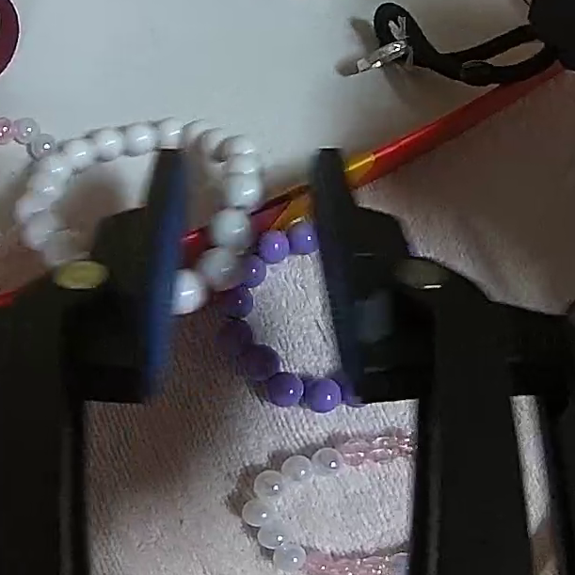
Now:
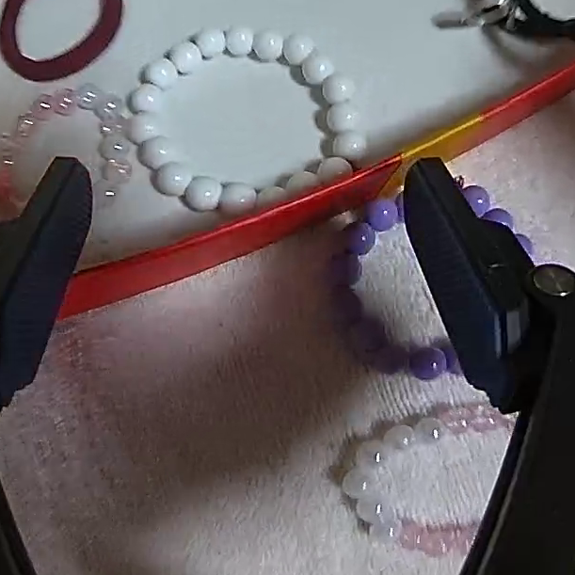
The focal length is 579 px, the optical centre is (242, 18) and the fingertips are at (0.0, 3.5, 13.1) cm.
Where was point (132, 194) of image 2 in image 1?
[21, 222]
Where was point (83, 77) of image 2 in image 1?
out of view
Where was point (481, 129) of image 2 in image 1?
[372, 168]
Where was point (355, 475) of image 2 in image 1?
[254, 504]
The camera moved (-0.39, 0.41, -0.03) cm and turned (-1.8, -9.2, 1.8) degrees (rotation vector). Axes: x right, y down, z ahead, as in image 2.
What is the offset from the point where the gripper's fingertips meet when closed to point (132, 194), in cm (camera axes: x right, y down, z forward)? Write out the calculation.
In image 1: (21, 222)
Lens distortion: too large to triangulate
Estimated depth ≈ 15.6 cm
Right of the camera ≈ -3.1 cm
Down from the camera ≈ 5.0 cm
Offset = (right, down, depth) - fingertips = (-3.1, 5.0, 15.6) - (0.0, 3.5, 13.1) = (-3.1, 1.5, 2.5) cm
If I closed now, would that point be between the fingertips? no
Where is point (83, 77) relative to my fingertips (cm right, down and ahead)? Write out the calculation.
In image 1: out of view, so can't triangulate
Estimated depth ≈ 18.1 cm
Right of the camera = (x - centre x) · depth / focal length = (83 - 242) · 18.1 / 579 = -5.0 cm
Down from the camera = (y - centre y) · depth / focal length = (77 - 18) · 18.1 / 579 = 1.8 cm
Offset = (right, down, depth) - fingertips = (-5.0, 1.8, 18.1) - (0.0, 3.5, 13.1) = (-5.0, -1.7, 5.0) cm
If I closed now, would that point be between the fingertips? no
